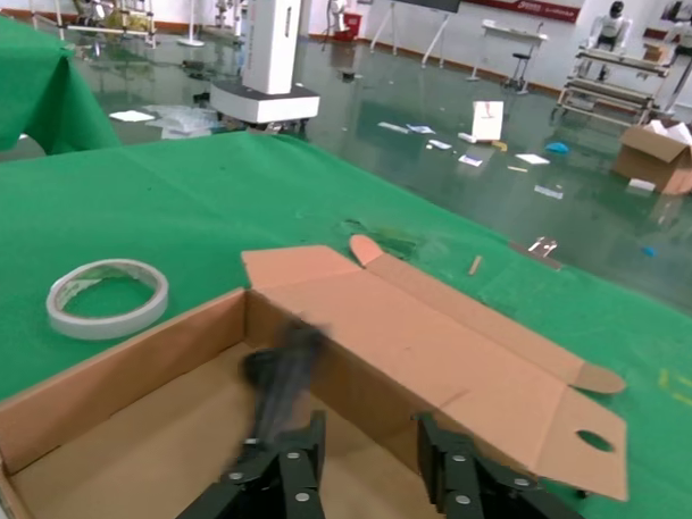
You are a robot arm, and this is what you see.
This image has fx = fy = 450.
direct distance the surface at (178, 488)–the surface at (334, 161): 60.7 cm
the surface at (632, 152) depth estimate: 370.1 cm
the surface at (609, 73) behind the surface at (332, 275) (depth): 546.1 cm
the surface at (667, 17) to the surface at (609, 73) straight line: 87.3 cm
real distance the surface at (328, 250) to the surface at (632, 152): 412.9 cm
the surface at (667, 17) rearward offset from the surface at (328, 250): 512.1 cm
